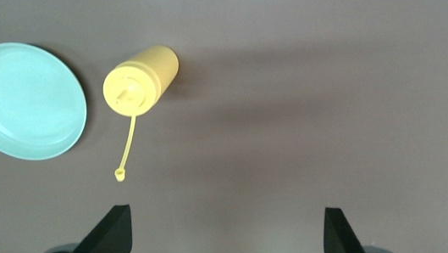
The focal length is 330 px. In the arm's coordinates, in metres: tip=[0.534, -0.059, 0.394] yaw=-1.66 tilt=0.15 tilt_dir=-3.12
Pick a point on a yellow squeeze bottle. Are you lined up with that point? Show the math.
Yellow squeeze bottle: pixel (138, 81)
Where the gripper would land: (239, 69)
Offset right in the picture: about -0.114 m
Offset up in the picture: about 0.020 m, ignoring height (the point only appears below the landing spot because of the viewpoint)
Picture right, in the arm's axes = (cos(yaw), sin(yaw)) = (cos(-1.66), sin(-1.66)) = (-0.089, -0.996)
Picture up, in the arm's axes = (-sin(yaw), cos(yaw)) = (0.996, -0.089)
Move = offset right * picture right + offset up * picture up = -0.114 * (-0.089, -0.996) + 0.020 * (0.996, -0.089) = (0.030, 0.112) m
New position = tip + move = (0.534, -0.059) + (0.030, 0.112) = (0.564, 0.053) m
Distance to move = sqrt(0.030^2 + 0.112^2) = 0.116 m
Lined up (within 0.02 m)? 0.116 >= 0.02, so no
